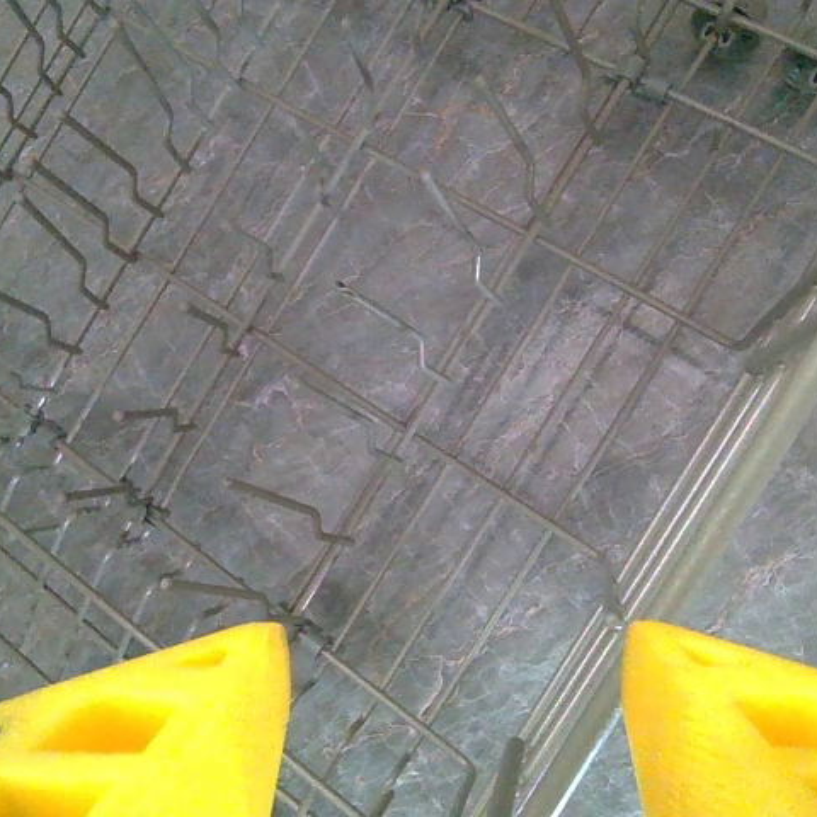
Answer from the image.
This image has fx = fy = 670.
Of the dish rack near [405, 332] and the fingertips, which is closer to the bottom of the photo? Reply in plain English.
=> The fingertips are nearer the bottom of the photo than the dish rack near [405, 332].
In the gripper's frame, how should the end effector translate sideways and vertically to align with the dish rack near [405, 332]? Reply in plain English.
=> It's 25 millimetres to the left and 49 millimetres down.
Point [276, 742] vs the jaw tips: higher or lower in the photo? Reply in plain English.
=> In the photo, point [276, 742] appears lower than the jaw tips.
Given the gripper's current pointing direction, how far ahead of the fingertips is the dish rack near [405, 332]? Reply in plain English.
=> 266 millimetres or so.
